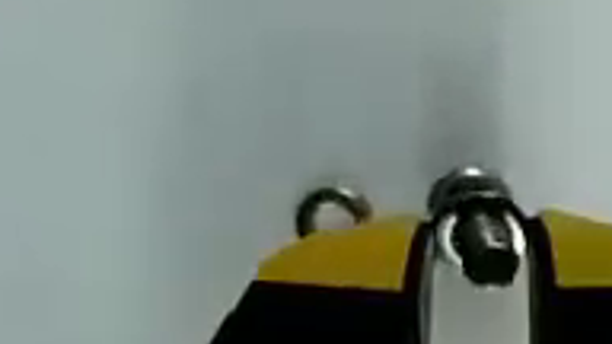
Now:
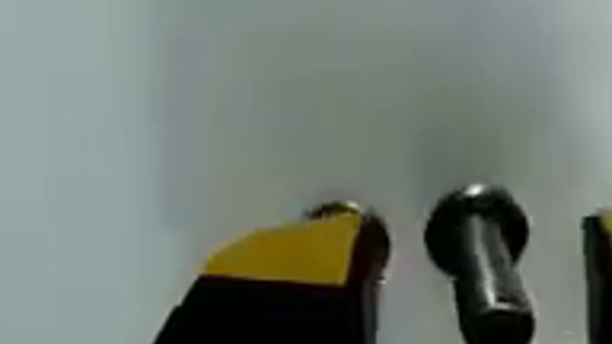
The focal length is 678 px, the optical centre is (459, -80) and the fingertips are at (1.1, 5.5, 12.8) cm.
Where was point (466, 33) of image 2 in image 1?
[464, 64]
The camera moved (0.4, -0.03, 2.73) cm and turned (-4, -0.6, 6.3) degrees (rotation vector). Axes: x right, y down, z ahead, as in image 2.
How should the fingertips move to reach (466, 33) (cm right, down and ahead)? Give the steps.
Match in image 1: (464, 64)
Lens distortion: small
Without the rotation = (464, 64) rotated by (4, 0.6, -6.3) degrees = (484, 14)
Parallax in y = 14 - 33 = -19 px
Pixels from centre = 14 - (-80) = 94 px
Depth = (focal length * move down - pixels from centre * move ahead) / parallax = (678 * (-0.03) - 94 * 2.73) / (-19) = (-20.34 - 256.62) / (-19) = -276.96 / (-19) = 14.6 cm
Right of the camera = (x - centre x) * depth / focal length = (466 - 459) * 14.6 / 678 = 0.2 cm
Down from the camera = (y - centre y) * depth / focal length = (33 - (-80)) * 14.6 / 678 = 2.4 cm
Offset = (right, down, depth) - fingertips = (0.2, 2.4, 14.6) - (1.1, 5.5, 12.8) = (-0.9, -3.1, 1.8) cm
Would closing now pinch that exact spot? no
